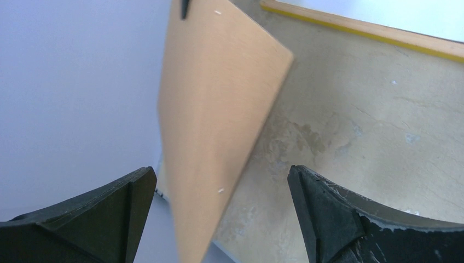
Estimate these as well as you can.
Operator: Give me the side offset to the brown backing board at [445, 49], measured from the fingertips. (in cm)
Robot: Looks like 28.0 cm right.
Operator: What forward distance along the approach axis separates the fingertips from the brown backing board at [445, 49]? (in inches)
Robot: Still 8.0 in.
